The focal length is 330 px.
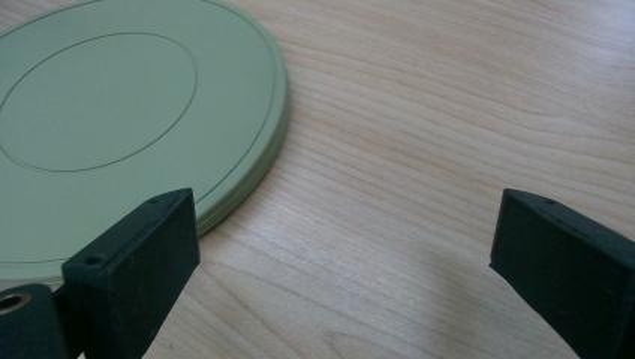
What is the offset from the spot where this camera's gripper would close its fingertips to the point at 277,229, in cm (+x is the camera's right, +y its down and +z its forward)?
(-2.3, 1.2, 0.9)

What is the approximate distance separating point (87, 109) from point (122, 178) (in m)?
0.044

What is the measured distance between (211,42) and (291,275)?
12.1 centimetres

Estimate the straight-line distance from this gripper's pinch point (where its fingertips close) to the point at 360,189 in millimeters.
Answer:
20

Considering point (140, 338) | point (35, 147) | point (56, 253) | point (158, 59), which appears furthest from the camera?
point (158, 59)

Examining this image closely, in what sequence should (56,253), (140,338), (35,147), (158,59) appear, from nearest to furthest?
(140,338), (56,253), (35,147), (158,59)

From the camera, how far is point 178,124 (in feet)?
0.433

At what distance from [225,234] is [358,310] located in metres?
0.055

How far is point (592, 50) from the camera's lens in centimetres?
17.0

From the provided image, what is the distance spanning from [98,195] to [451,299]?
128 millimetres

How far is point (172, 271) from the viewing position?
0.072 metres

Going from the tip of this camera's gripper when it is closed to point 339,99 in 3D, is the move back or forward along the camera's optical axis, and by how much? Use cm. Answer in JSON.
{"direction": "forward", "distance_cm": 4.3}

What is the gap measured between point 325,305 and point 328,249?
20 mm

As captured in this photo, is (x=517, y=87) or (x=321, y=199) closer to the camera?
(x=321, y=199)

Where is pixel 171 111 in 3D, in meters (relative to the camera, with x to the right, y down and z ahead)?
(-0.061, -0.028, 0.136)

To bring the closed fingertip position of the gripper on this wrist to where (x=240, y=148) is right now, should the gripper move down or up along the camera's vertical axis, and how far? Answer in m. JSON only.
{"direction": "up", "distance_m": 0.018}

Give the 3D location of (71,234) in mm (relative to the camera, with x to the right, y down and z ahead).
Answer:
(-82, 18, 108)

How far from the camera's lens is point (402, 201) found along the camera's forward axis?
127mm

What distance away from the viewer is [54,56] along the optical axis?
0.157m

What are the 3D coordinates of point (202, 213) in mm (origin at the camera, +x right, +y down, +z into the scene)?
(-39, 12, 112)

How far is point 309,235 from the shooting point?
120 mm

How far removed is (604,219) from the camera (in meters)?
0.121

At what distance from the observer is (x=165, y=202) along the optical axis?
0.074m

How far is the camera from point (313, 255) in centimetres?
11.6

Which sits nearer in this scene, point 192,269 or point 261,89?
point 192,269

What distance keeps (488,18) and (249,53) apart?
5.46 inches
